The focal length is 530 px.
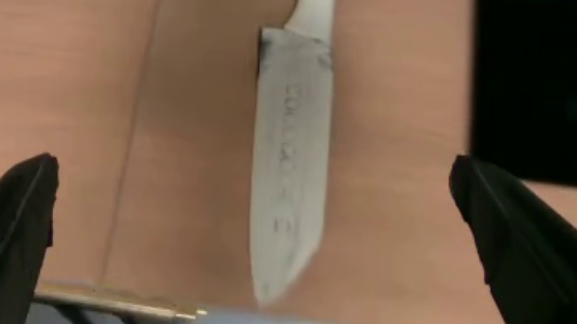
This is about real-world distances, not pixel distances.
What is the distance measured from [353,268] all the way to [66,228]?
158 mm

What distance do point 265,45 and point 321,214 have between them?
0.103m

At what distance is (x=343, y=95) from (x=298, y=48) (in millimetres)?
38

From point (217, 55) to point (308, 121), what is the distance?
0.221 ft

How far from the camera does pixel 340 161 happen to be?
301 mm

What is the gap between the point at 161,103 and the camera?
0.298 metres

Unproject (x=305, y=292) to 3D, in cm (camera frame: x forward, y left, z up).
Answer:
(28.2, -0.8, -7.0)

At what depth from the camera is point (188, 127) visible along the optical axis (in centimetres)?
29.6

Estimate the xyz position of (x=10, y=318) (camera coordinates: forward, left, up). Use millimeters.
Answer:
(89, 51, -29)

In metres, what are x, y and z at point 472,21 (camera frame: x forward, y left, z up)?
(0.333, -0.108, 0.084)

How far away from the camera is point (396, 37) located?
0.326m

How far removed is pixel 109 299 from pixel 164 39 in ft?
0.507

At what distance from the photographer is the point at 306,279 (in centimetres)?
28.4

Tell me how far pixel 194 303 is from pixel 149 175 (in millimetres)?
75

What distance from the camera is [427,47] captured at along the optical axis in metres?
0.326

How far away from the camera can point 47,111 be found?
0.289 metres

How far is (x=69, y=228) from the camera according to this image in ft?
0.896

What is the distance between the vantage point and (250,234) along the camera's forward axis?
0.916 ft
